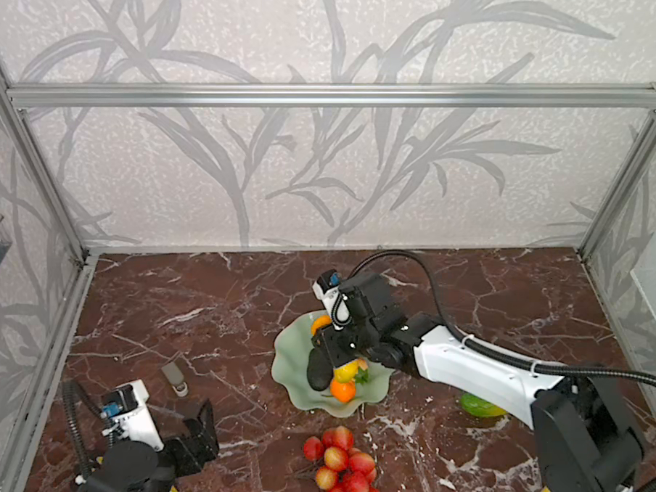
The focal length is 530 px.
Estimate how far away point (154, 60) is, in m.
0.933
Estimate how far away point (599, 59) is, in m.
0.943
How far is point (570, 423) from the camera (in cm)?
50.7
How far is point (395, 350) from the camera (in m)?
0.690
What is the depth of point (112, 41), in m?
0.904
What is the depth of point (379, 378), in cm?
98.2
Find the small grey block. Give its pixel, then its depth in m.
(175, 376), 0.986 m
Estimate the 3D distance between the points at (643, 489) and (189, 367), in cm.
76.4
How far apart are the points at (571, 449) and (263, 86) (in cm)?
77.4
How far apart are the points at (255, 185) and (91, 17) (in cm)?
42.3
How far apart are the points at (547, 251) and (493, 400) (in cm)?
77.7
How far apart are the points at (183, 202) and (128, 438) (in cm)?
66.1
